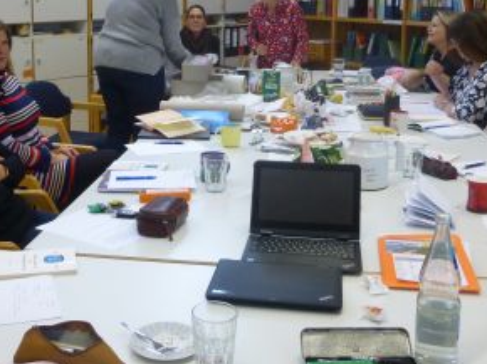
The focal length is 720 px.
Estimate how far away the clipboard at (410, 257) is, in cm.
192.0
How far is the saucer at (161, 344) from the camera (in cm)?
152.1
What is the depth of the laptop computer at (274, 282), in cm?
175.8
